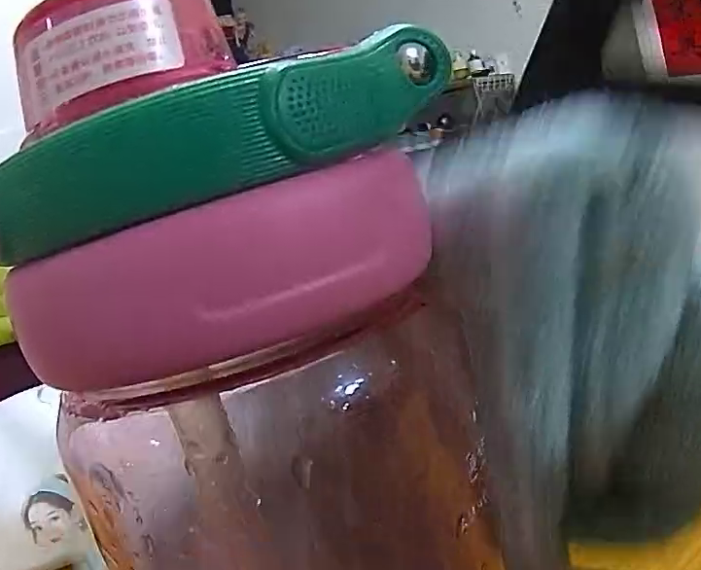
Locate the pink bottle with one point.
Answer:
[313, 543]

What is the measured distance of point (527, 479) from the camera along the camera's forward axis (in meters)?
0.13

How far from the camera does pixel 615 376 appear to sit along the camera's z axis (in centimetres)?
13.3

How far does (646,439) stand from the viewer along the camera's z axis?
0.447ft

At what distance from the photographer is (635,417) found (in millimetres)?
135

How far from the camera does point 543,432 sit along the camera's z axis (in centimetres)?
13.1

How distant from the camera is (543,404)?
0.13 metres

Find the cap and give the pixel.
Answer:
(104, 47)

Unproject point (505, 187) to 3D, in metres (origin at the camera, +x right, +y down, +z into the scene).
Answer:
(0.027, -0.018, 0.127)

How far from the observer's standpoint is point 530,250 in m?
0.13

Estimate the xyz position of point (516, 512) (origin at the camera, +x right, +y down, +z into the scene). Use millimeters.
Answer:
(32, 43, 131)

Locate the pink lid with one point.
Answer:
(215, 290)

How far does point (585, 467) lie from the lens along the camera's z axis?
139 millimetres
